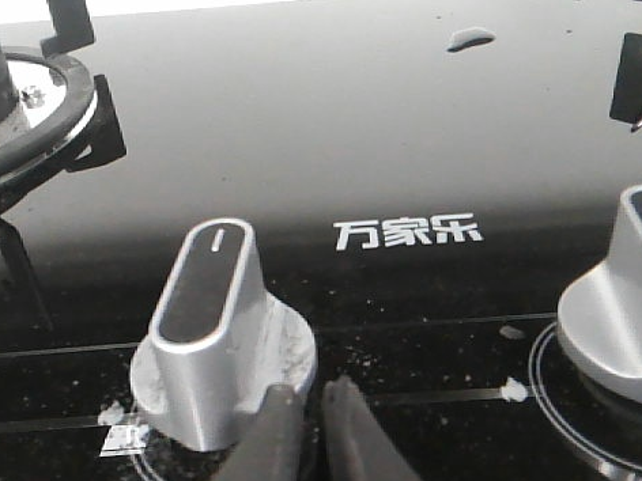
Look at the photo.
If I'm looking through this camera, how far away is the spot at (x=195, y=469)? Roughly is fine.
about 153 millimeters
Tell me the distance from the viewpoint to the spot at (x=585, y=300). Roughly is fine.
about 160 millimeters
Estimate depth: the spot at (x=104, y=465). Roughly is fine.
about 157 millimeters
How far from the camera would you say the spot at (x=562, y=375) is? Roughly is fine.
about 166 millimeters
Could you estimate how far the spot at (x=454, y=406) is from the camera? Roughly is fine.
about 162 millimeters
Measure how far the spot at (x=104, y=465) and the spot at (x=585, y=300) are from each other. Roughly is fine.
about 120 millimeters
